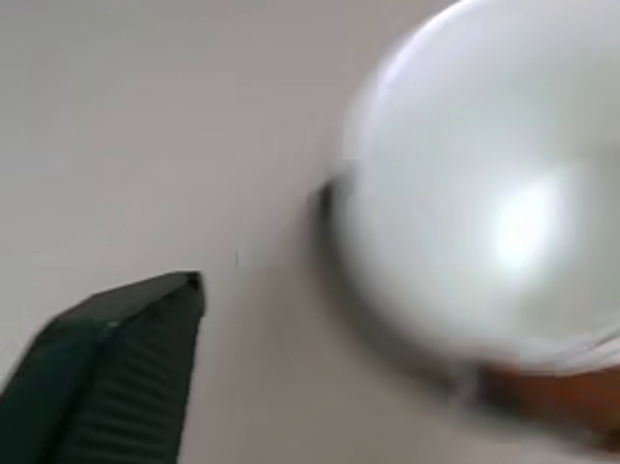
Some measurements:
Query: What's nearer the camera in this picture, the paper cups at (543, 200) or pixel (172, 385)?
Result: Pixel (172, 385) is nearer the lens.
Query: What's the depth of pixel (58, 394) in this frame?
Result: I'd say 0.070 metres.
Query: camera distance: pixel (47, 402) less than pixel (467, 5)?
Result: Yes.
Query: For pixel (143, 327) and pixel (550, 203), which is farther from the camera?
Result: Pixel (550, 203) is deeper.
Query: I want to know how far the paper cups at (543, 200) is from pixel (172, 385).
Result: Just about 0.135 metres.
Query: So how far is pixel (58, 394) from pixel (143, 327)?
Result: 0.013 metres
